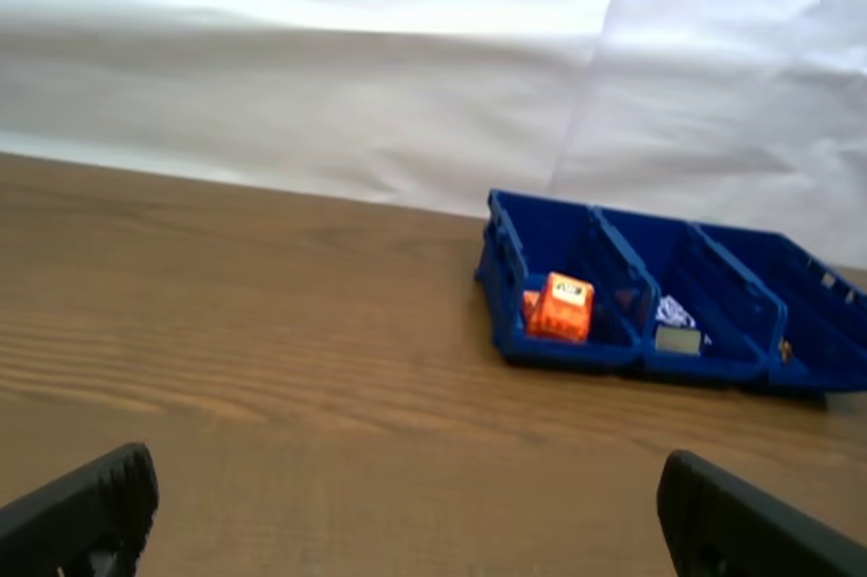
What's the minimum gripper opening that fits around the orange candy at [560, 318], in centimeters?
4 cm
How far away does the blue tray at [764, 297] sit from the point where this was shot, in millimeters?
388 mm
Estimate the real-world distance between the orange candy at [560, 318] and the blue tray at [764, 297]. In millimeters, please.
156 mm
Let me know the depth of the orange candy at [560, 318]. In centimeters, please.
39 cm
